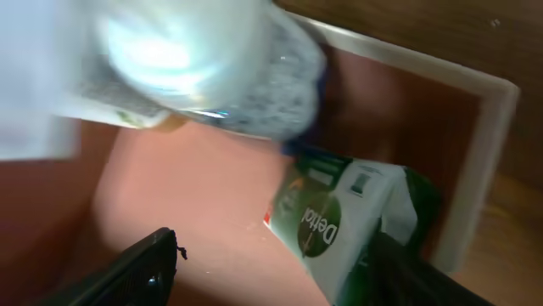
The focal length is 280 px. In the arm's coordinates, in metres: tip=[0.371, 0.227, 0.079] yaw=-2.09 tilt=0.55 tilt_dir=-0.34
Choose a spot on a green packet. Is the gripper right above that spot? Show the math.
Green packet: pixel (340, 225)
Where the gripper would land: (284, 218)
Error right in the image: about 0.026 m
Error up in the image: about 0.008 m, ignoring height (the point only appears below the landing spot because of the viewpoint)
Image right, in the arm's axes = (cos(yaw), sin(yaw)) = (cos(-2.09), sin(-2.09)) = (-0.496, -0.868)
Image up, in the arm's axes = (-sin(yaw), cos(yaw)) = (0.868, -0.496)
Move = error right * image right + error up * image up = 0.026 * (-0.496, -0.868) + 0.008 * (0.868, -0.496) = (-0.006, -0.027) m
Target = tip + move = (0.371, 0.227) + (-0.006, -0.027) = (0.365, 0.200) m
Length of the move = sqrt((-0.006)^2 + (-0.027)^2) = 0.028 m
Lined up (within 0.02 m)? 0.028 >= 0.02, so no
